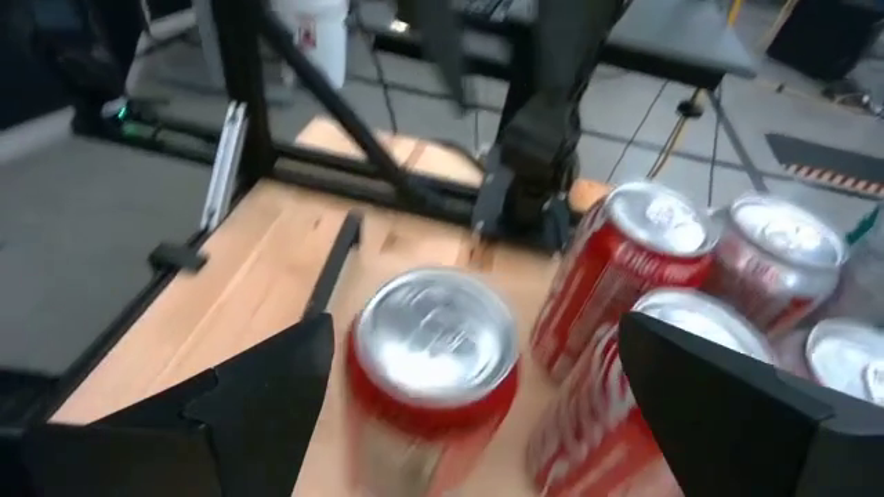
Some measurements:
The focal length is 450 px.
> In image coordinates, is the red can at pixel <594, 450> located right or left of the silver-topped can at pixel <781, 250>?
left
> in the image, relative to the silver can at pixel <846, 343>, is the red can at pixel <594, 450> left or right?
left
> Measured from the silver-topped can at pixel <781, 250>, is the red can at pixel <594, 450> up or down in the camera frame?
down
